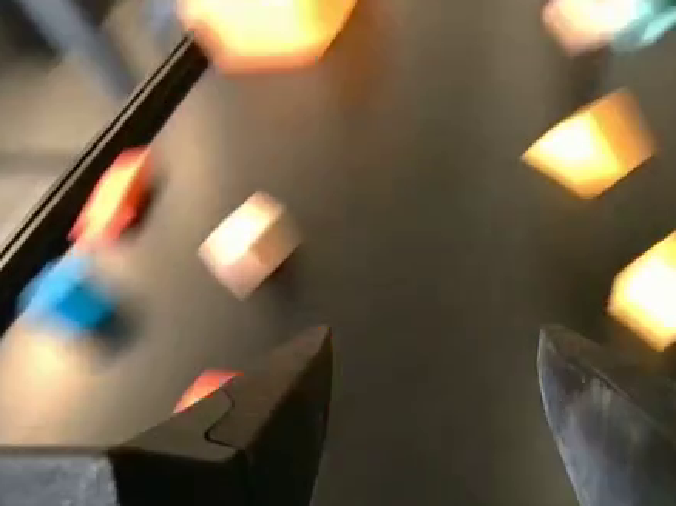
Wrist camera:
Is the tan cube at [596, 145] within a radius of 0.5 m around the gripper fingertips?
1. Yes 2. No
1. Yes

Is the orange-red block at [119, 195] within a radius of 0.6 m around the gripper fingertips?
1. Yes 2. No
1. Yes

